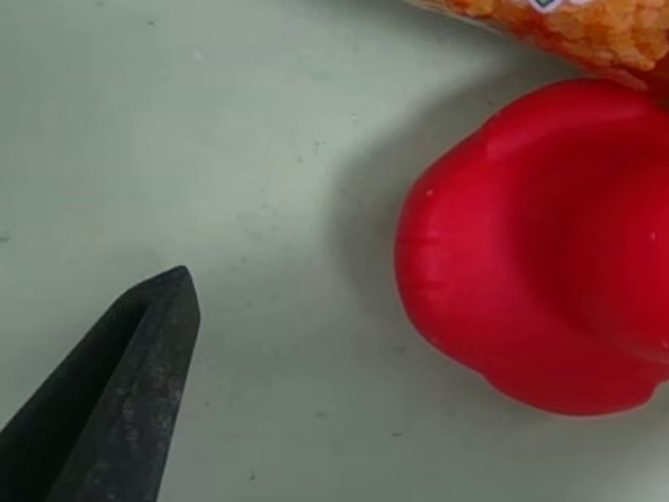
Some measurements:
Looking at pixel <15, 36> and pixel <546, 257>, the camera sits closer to pixel <546, 257>.
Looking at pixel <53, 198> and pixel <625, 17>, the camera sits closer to pixel <625, 17>.
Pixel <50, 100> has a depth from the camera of 14.3 cm.
